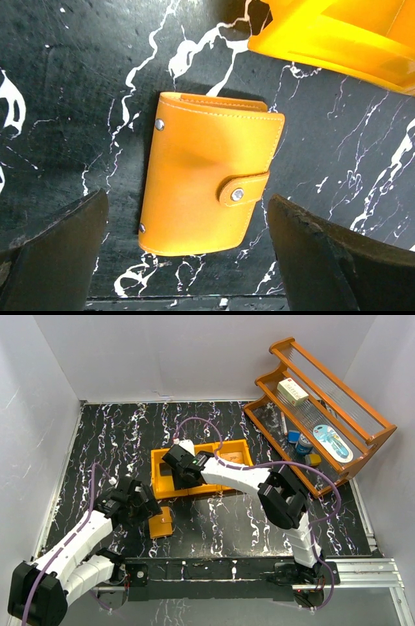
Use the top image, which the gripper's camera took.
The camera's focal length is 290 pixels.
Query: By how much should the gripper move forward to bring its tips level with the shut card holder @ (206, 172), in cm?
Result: 1.9 centimeters
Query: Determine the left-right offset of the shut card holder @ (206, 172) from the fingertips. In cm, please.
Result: 1.2 centimeters right
